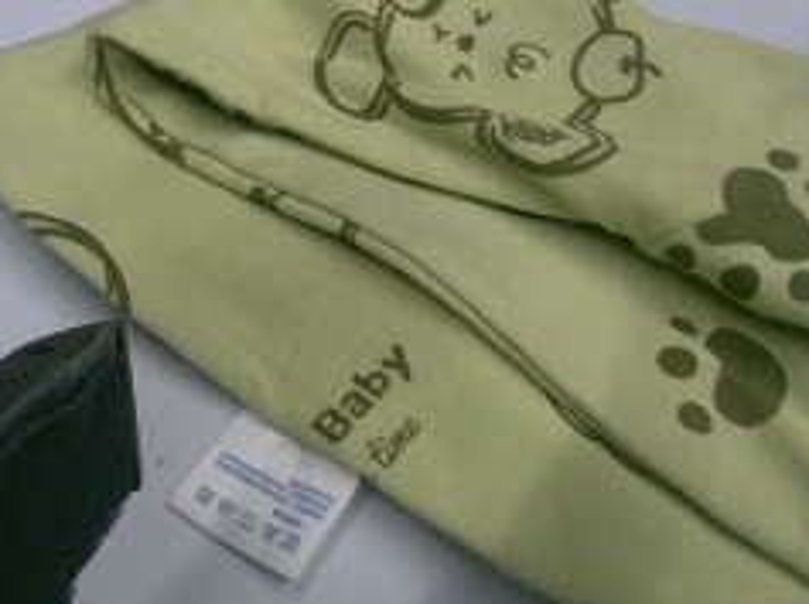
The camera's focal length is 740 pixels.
Prompt: Tell me whether the green cloth @ 588,281 needs to go down or up in the image to reach the white tag.
Response: down

Prompt: Compared to the white tag, is the green cloth @ 588,281 more to the left or to the right in this photo?
Response: right

Prompt: I need to know whether the white tag is narrow enough for fingers that open to 42 mm. Is it?
Response: Yes

